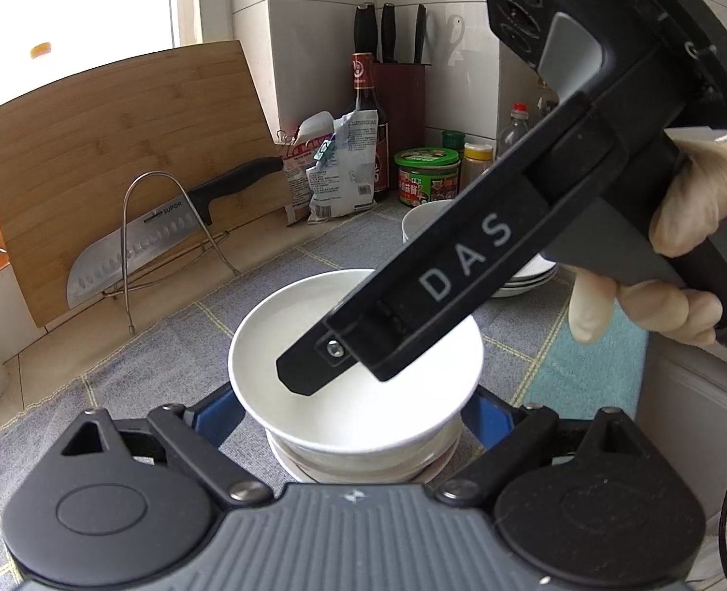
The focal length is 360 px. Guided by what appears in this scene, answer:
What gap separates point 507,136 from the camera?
0.503 meters

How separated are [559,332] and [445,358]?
0.697 ft

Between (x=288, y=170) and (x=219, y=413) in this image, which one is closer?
(x=219, y=413)

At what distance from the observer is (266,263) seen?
0.428 meters

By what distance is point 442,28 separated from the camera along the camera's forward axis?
0.486 m

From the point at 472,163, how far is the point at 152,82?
47.4cm

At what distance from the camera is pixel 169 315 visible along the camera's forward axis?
13.81 inches

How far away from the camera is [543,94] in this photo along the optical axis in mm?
528

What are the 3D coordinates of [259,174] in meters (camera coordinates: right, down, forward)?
(-0.124, -0.145, 0.402)

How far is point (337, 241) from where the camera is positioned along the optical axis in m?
0.466

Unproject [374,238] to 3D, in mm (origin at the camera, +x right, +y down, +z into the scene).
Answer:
(14, -74, 468)

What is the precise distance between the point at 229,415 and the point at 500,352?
241mm

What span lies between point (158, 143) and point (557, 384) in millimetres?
463

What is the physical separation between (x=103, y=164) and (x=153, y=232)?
9.9 cm

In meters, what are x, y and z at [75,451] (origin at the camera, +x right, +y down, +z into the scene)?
(-0.072, 0.039, 0.062)

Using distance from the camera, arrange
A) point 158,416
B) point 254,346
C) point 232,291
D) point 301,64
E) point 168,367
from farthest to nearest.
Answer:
1. point 301,64
2. point 232,291
3. point 168,367
4. point 254,346
5. point 158,416

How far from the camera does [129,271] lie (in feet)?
1.048

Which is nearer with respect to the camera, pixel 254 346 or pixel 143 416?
pixel 254 346

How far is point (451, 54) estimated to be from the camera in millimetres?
506

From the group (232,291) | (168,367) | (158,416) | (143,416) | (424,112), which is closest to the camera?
(158,416)

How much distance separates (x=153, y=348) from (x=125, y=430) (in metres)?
0.266

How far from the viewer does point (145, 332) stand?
12.89 inches

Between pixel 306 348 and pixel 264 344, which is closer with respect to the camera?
pixel 306 348
